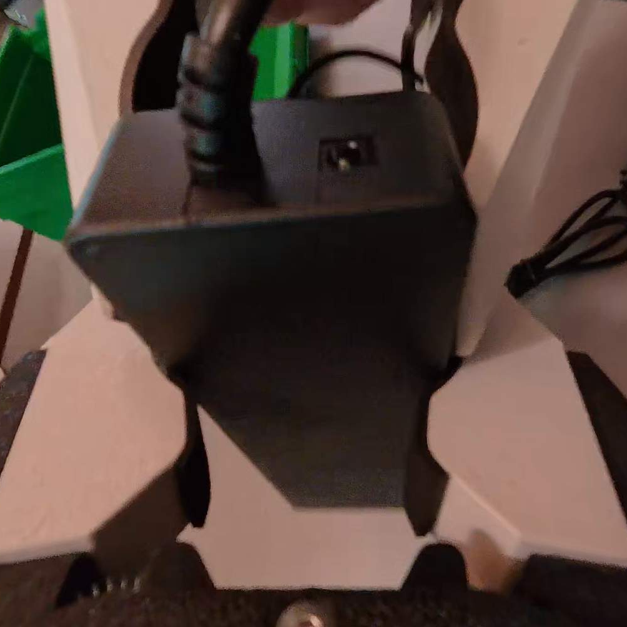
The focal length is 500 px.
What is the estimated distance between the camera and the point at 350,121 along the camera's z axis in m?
0.062

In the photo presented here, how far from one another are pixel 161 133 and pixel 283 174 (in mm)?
19

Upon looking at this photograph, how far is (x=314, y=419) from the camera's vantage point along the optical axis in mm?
96

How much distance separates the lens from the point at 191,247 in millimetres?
58

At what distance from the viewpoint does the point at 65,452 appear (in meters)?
0.074

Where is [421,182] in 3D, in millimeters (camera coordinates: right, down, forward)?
(12, -15, 55)

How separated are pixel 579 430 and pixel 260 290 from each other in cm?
5.3

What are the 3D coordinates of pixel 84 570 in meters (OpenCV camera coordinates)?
(-0.028, 0.031, 0.062)

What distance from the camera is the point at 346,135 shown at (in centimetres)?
6.1

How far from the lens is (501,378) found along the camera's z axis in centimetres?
8.7

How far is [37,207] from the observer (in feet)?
1.384

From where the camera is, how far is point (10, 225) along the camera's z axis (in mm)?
536
